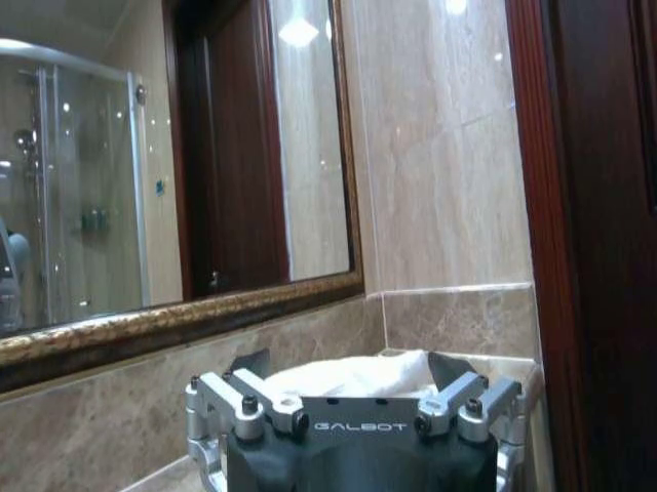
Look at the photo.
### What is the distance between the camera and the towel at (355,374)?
502 millimetres

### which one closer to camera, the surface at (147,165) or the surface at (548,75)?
The surface at (548,75)

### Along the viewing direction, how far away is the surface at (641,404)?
679 millimetres

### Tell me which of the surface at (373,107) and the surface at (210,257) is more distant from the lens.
The surface at (210,257)

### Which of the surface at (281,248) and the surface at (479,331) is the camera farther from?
The surface at (281,248)

